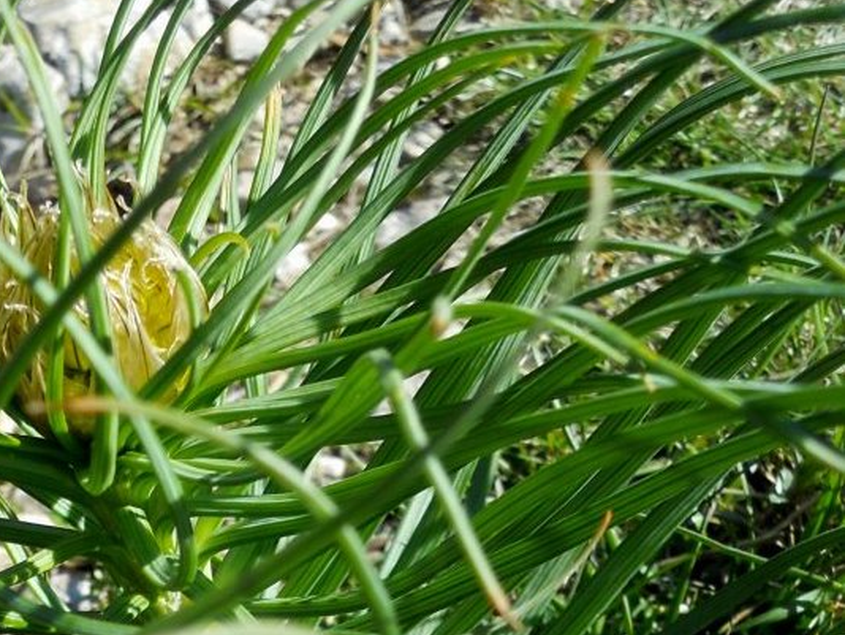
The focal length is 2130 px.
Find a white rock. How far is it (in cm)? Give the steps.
Pixel: (86, 32)
Endpoints: (24, 0), (173, 62)
Apparent span = √((173 - 24)² + (62 - 0)²) = 161 px
Physical span ≈ 3.8 cm
Depth = focal length · physical span / apparent span = 2130 · 3.8 / 161 = 50.3 cm
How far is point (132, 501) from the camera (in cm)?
27.9
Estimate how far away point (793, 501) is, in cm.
38.9
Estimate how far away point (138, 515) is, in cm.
28.1
